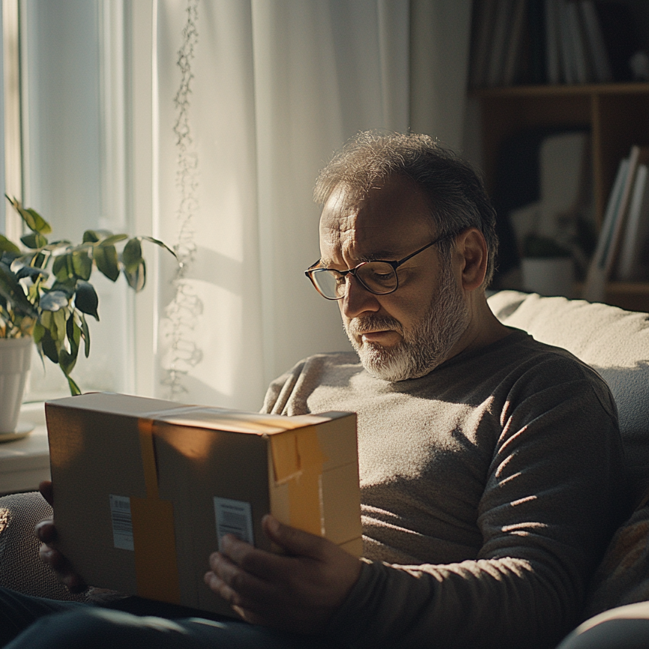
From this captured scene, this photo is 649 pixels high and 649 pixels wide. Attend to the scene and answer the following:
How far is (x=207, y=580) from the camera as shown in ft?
3.50

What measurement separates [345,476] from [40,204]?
1.30 metres

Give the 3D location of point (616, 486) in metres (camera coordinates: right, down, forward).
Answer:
(0.39, 0.21, 1.23)

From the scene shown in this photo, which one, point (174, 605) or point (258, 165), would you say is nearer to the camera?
point (174, 605)

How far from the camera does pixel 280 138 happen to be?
6.96 feet

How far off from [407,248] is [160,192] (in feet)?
2.70

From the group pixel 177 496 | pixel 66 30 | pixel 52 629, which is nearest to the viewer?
pixel 52 629

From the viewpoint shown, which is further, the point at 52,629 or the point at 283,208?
the point at 283,208

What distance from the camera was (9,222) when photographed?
2.09 m

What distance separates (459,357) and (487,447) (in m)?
0.19

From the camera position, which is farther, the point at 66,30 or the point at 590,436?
the point at 66,30

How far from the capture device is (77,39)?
2.13 m

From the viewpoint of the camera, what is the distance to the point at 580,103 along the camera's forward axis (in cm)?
273

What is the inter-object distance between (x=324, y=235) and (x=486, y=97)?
1.48 metres

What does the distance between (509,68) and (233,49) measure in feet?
3.10

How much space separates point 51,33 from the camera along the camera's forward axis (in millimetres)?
2098

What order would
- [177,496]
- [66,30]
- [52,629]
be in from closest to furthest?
[52,629] < [177,496] < [66,30]

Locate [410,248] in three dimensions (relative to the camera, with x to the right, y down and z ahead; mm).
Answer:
(124, -110, 1361)

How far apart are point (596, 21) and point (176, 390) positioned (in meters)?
1.49

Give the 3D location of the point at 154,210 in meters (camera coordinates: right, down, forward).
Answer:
(-0.36, -0.24, 2.03)

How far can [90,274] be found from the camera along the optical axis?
1775 mm

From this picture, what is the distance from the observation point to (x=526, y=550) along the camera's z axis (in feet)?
3.73

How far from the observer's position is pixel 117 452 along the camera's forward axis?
1141 millimetres
